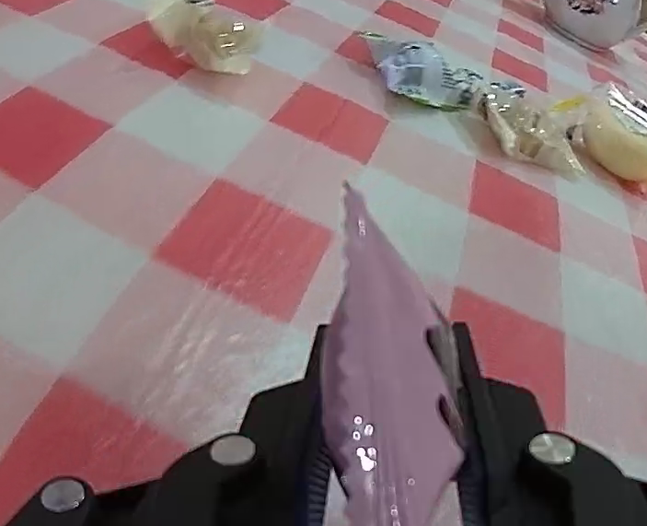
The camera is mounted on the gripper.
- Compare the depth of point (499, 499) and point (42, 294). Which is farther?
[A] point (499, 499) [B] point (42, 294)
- B
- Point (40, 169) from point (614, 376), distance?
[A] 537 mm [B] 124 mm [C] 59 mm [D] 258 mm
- D
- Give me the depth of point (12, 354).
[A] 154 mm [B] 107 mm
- A
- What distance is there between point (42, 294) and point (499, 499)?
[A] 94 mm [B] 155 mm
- B
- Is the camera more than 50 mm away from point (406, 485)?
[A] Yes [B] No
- A
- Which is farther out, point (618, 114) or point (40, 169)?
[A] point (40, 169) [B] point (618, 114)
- B
